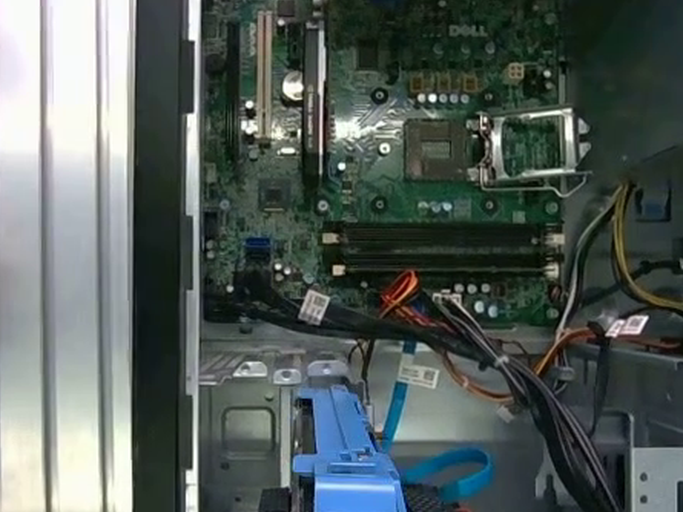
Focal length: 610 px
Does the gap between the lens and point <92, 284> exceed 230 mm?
yes
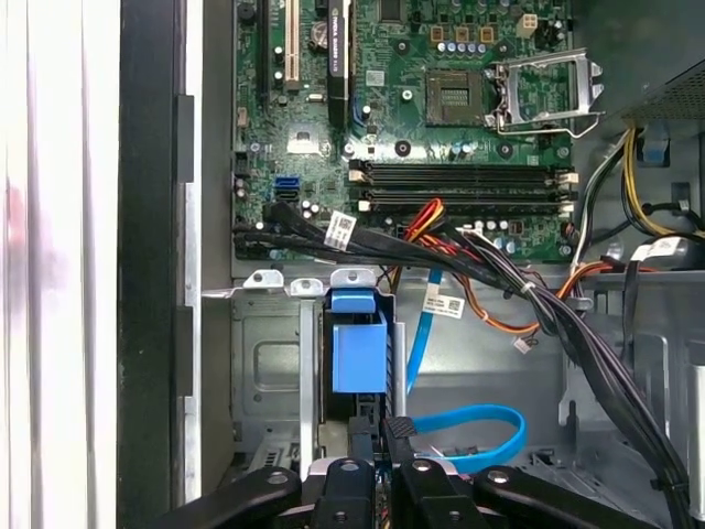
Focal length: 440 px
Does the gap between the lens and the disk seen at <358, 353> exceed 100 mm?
yes
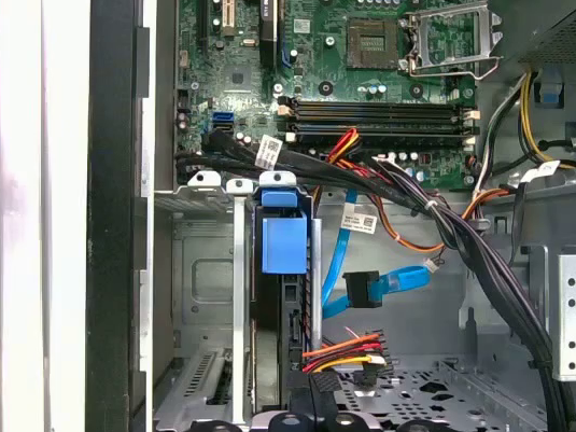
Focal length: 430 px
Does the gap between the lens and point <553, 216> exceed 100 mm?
yes
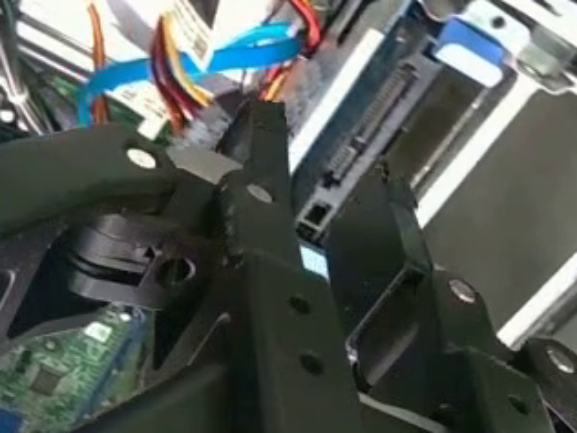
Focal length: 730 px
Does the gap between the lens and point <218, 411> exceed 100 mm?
no
